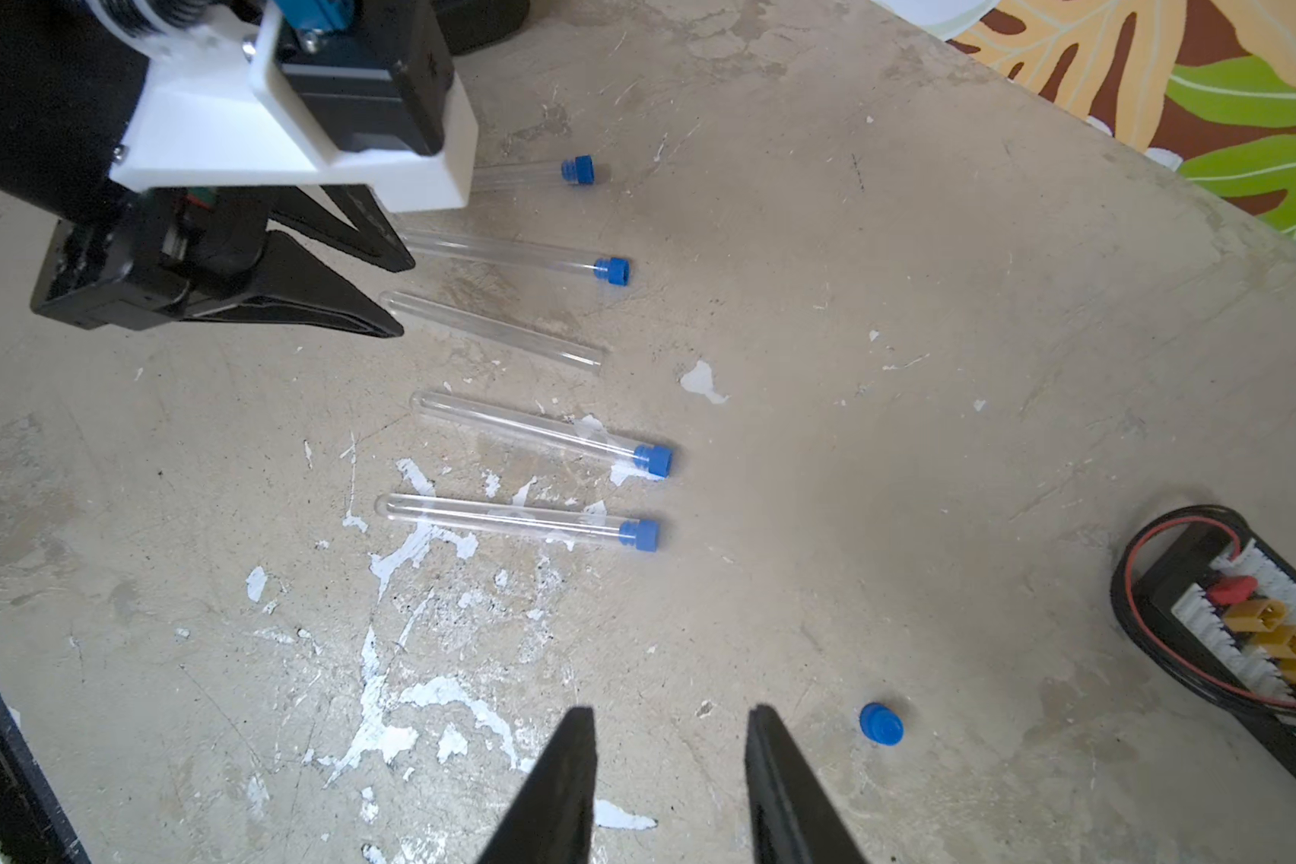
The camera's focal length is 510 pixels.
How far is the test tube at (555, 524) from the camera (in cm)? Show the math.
Actual size ≈ 16.6 cm
Edges: (375, 505), (657, 536)
Apparent size = √((657 − 375)² + (536 − 505)²) = 284 px
Depth = focal length × actual size ÷ apparent size = 510 × 16.6 ÷ 284 = 29.8 cm
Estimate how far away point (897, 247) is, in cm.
33.6
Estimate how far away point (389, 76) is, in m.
0.122
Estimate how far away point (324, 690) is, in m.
0.268
